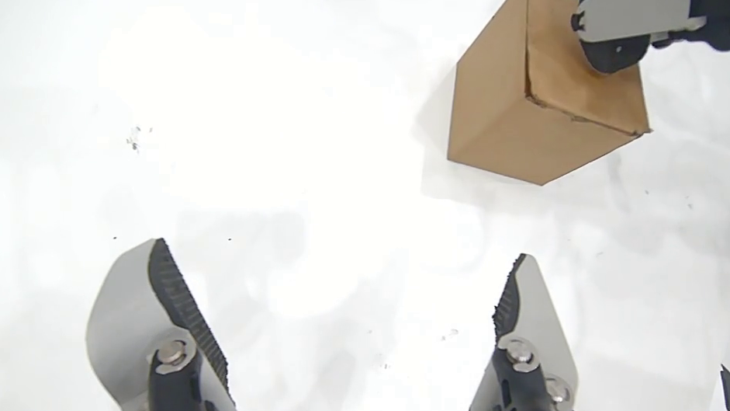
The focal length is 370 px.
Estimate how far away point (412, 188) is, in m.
0.248
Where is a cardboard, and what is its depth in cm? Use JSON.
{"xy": [532, 113], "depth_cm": 19.6}
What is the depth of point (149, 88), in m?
0.211
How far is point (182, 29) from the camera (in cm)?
22.2
